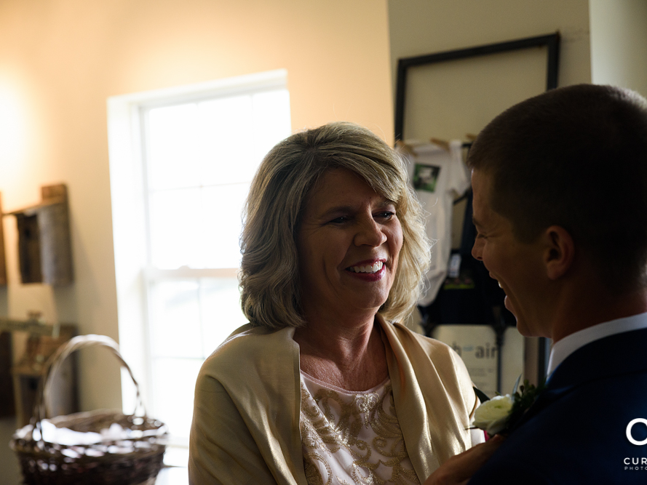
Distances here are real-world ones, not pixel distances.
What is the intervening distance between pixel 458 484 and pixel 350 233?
82 cm

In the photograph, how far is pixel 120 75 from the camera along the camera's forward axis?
3.89m

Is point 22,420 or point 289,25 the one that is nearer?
point 289,25

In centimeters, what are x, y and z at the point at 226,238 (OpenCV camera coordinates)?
(-60, -2, 379)

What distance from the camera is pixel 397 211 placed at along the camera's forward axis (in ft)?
5.59

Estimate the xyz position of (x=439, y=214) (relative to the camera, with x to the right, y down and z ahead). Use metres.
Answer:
(0.47, -0.12, 2.47)

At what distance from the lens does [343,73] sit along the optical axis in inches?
126

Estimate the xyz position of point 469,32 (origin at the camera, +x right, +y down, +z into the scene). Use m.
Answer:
(0.59, -0.85, 2.47)

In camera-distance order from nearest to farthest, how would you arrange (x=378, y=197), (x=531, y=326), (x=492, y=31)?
(x=531, y=326)
(x=378, y=197)
(x=492, y=31)

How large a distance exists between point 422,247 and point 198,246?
2352 millimetres

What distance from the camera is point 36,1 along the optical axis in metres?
4.14

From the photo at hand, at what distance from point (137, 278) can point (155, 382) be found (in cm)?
70

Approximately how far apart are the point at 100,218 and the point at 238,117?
1.14 meters

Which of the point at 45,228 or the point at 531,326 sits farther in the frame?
the point at 45,228

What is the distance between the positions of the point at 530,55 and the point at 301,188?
1302mm

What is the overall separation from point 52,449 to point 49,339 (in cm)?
164

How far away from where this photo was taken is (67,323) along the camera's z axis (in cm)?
412

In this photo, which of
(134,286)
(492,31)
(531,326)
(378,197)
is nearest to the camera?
(531,326)

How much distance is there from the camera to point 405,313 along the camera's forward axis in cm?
182

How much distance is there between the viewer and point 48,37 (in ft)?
13.5

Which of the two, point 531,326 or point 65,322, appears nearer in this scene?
point 531,326

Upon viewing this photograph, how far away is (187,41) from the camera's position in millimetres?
3648

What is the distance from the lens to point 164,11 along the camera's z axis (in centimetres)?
371
